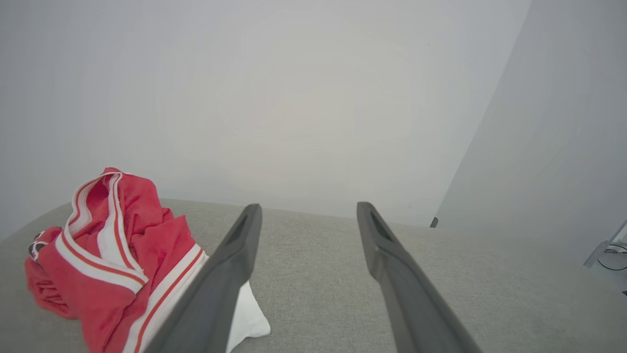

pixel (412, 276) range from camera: 67 millimeters
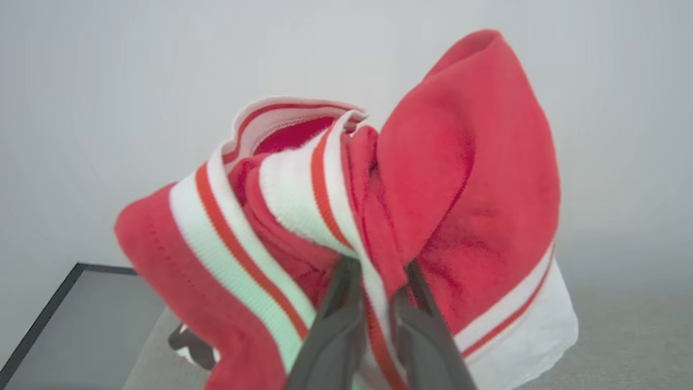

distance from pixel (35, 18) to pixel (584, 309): 702 millimeters
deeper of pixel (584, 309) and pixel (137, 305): pixel (137, 305)
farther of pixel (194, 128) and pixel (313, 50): pixel (194, 128)
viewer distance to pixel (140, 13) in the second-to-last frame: 437 millimeters
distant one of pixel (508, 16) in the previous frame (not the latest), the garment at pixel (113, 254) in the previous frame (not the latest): pixel (508, 16) in the previous frame (not the latest)
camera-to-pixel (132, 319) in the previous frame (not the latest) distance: 197 millimeters
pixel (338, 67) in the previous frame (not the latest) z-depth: 531 millimeters
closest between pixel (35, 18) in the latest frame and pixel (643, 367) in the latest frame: pixel (643, 367) in the latest frame
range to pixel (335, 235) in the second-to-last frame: 389 millimeters
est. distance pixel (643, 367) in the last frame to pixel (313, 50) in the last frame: 484 millimeters
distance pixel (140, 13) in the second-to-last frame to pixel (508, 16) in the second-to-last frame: 777 millimeters
